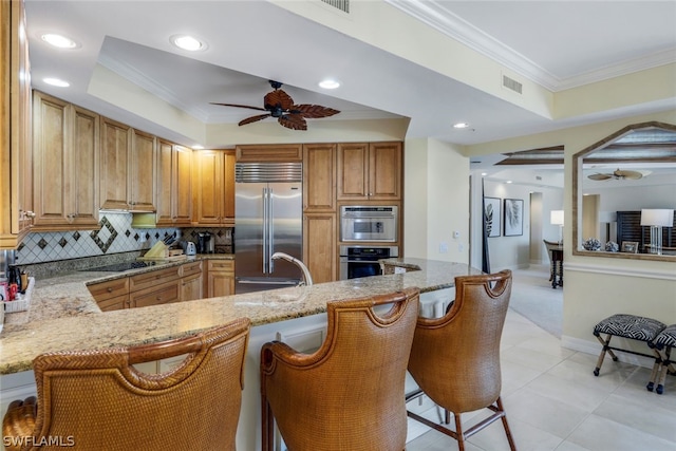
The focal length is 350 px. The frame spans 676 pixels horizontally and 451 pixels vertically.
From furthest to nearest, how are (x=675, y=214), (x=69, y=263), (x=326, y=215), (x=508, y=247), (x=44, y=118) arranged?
(x=508, y=247) > (x=675, y=214) > (x=326, y=215) > (x=69, y=263) > (x=44, y=118)

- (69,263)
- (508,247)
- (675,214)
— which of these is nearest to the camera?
(69,263)

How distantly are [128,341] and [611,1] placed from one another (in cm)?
298

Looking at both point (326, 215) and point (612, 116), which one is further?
point (326, 215)

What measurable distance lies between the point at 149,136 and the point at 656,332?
16.6ft

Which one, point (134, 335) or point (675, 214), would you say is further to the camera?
point (675, 214)

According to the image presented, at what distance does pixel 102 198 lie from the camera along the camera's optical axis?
3.15 metres

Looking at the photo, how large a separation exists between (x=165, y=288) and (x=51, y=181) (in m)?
1.46

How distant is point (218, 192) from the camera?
4.64 m

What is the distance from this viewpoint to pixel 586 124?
11.5 ft

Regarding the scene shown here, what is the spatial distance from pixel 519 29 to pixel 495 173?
5799 millimetres

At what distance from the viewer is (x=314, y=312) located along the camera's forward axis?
55.2 inches

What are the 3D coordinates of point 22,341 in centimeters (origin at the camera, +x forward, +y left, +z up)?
(105, 94, -35)

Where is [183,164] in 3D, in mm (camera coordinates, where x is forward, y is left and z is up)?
(4461, 1970, 780)

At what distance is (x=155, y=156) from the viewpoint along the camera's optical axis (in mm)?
3926

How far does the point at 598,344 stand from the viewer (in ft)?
11.6

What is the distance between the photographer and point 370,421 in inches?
49.1

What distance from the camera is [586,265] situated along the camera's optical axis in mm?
3605

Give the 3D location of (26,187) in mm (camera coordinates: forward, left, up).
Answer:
(2240, 1989, 243)

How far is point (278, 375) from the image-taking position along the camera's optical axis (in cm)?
131

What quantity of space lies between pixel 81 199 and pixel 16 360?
2.48m

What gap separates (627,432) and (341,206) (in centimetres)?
314

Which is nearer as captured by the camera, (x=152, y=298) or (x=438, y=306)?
(x=438, y=306)
